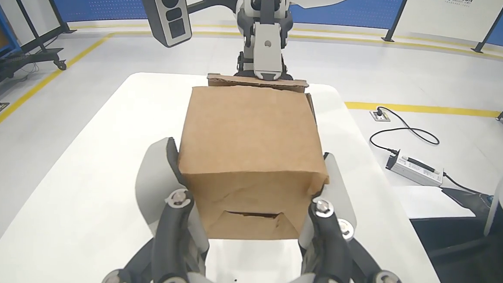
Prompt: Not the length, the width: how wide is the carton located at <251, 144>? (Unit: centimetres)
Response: I'd put it at 7.2 centimetres.

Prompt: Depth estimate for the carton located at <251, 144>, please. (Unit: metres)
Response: Looks like 0.109 metres.

